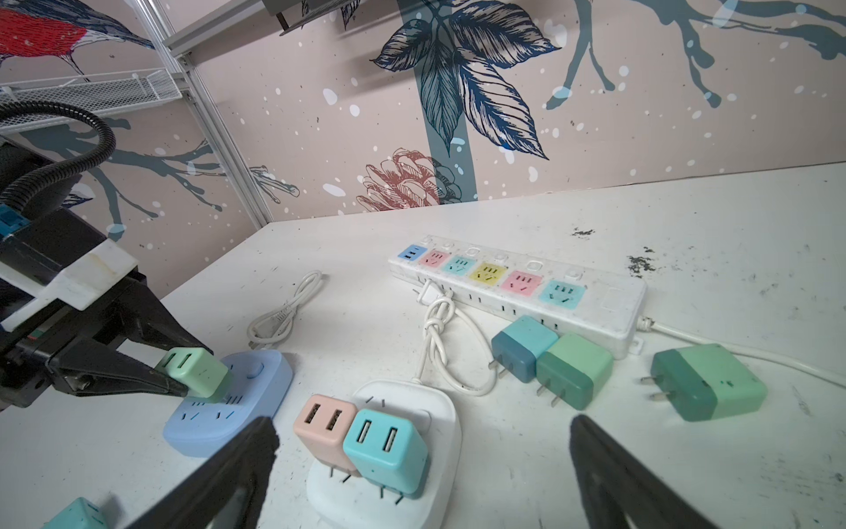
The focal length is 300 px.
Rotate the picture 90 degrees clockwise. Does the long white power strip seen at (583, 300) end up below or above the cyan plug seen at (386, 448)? Below
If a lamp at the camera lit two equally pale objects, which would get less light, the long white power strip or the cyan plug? The long white power strip
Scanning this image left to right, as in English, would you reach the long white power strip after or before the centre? After
